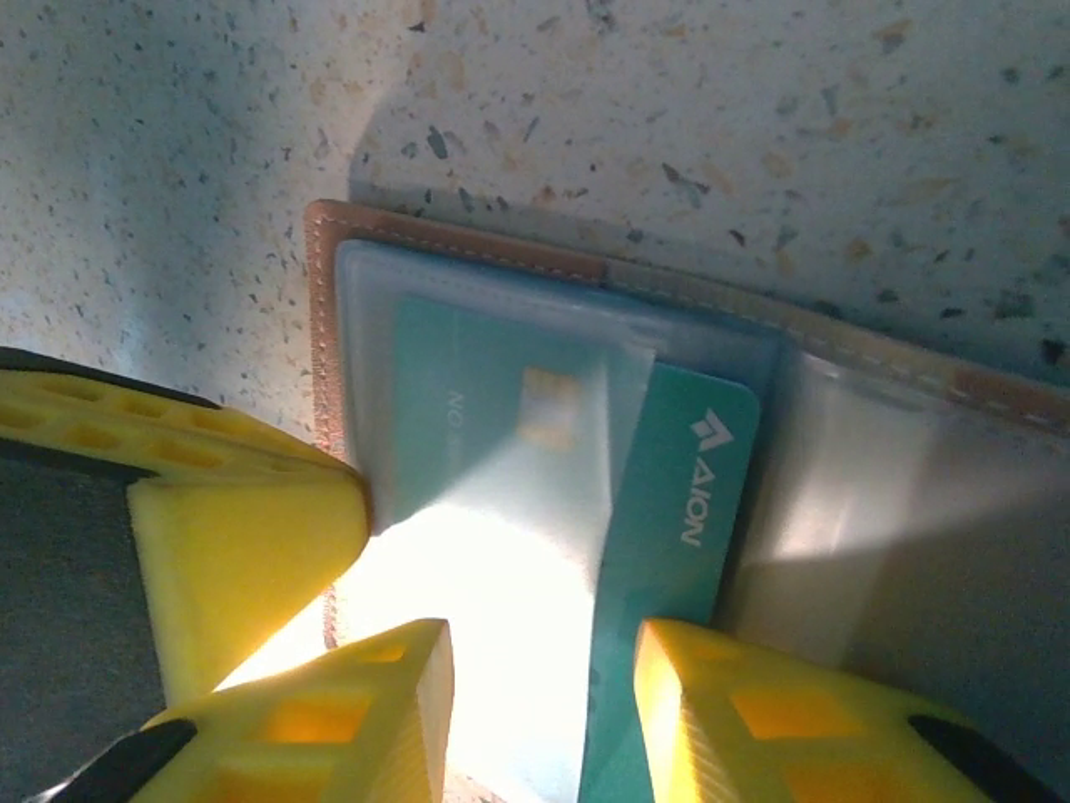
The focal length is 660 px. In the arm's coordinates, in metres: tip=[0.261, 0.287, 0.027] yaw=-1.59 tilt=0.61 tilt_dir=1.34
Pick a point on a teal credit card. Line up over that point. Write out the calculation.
Teal credit card: at (686, 487)
Where the gripper would land: (592, 606)
Offset right in the picture: about 0.014 m
Offset up in the picture: about 0.024 m
Picture right, in the arm's axes = (cos(yaw), sin(yaw)) = (cos(-1.59), sin(-1.59)) = (-0.019, -1.000)
Picture up, in the arm's axes = (-sin(yaw), cos(yaw)) = (1.000, -0.019)
Move = offset right * picture right + offset up * picture up = 0.014 * (-0.019, -1.000) + 0.024 * (1.000, -0.019) = (0.024, -0.014) m
New position = tip + move = (0.261, 0.287) + (0.024, -0.014) = (0.285, 0.273) m
Length of the move = sqrt(0.024^2 + (-0.014)^2) = 0.028 m
Lined up before moving (within 0.02 m)? 0.028 >= 0.02, so no
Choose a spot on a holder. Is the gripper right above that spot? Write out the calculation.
Holder: at (320, 337)
Where the gripper would land: (592, 606)
Offset right in the picture: about -0.064 m
Offset up in the picture: about 0.035 m
Picture right, in the arm's axes = (cos(yaw), sin(yaw)) = (cos(-1.59), sin(-1.59)) = (-0.019, -1.000)
Picture up, in the arm's axes = (-sin(yaw), cos(yaw)) = (1.000, -0.019)
Move = offset right * picture right + offset up * picture up = -0.064 * (-0.019, -1.000) + 0.035 * (1.000, -0.019) = (0.036, 0.063) m
New position = tip + move = (0.261, 0.287) + (0.036, 0.063) = (0.297, 0.350) m
Length of the move = sqrt(0.036^2 + 0.063^2) = 0.073 m
Lined up (within 0.02 m)? 0.073 >= 0.02, so no
